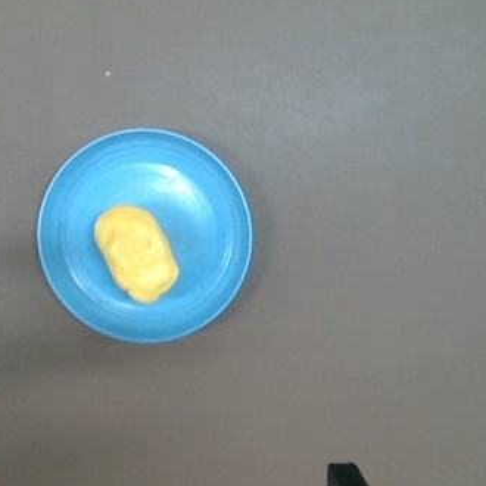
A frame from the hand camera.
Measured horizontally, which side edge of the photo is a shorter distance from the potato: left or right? Left
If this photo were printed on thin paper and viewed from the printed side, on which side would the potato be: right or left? Left
